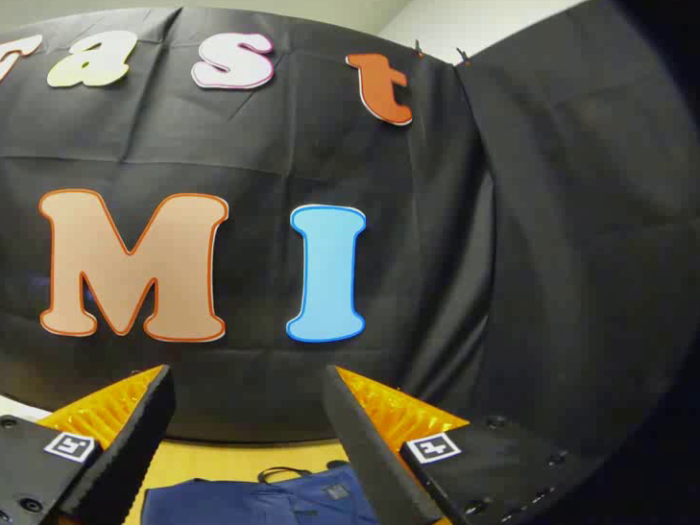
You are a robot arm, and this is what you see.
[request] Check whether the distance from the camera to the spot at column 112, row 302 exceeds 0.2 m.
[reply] yes
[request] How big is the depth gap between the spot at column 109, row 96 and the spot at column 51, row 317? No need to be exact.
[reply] approximately 0.06 m
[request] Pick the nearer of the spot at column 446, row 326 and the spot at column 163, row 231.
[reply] the spot at column 163, row 231
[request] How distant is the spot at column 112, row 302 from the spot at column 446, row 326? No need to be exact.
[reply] approximately 0.68 m
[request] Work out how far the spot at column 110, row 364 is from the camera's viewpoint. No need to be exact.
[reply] approximately 0.42 m
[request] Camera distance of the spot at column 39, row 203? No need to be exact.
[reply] approximately 0.35 m
